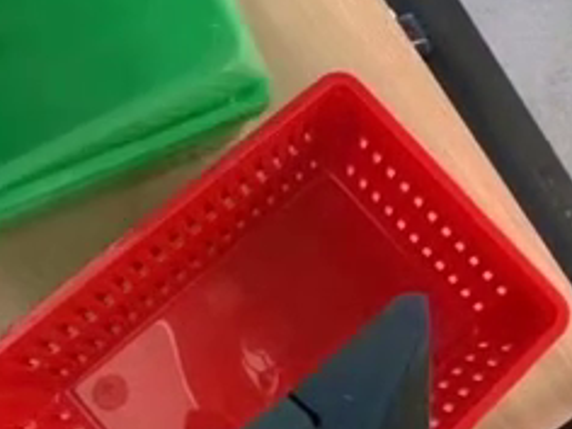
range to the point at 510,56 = 142cm.
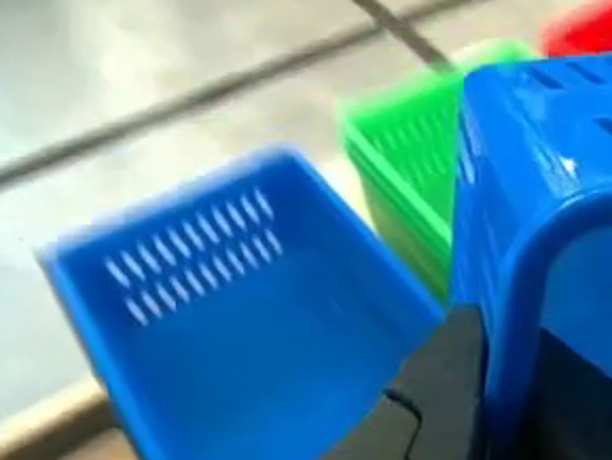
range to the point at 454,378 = 8cm.
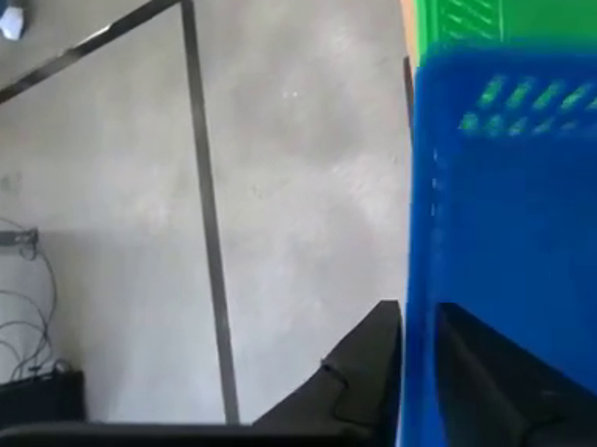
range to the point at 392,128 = 141cm.
